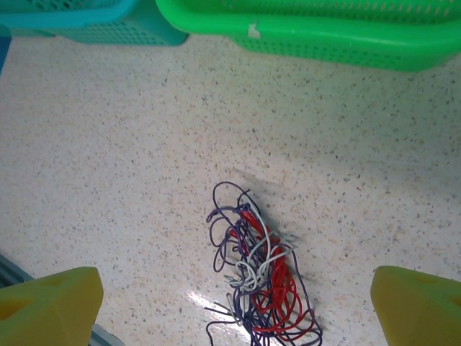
Nudging the teal basket at pixel (99, 21) so it sits nearer the image's vertical centre line means moving it which way, left or right? -> Right.
After a horizontal flip (left swapped with right), which half of the image would the part of the teal basket at pixel (99, 21) be in, left or right? -> Right.
